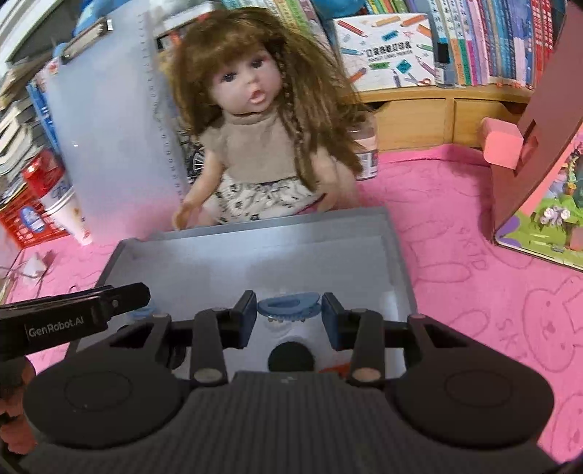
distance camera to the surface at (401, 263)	188 mm
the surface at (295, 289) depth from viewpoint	227 mm
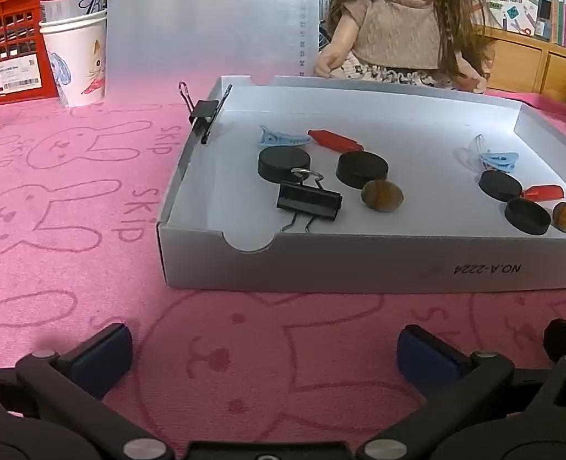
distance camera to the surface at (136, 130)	330 mm
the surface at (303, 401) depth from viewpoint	141 mm
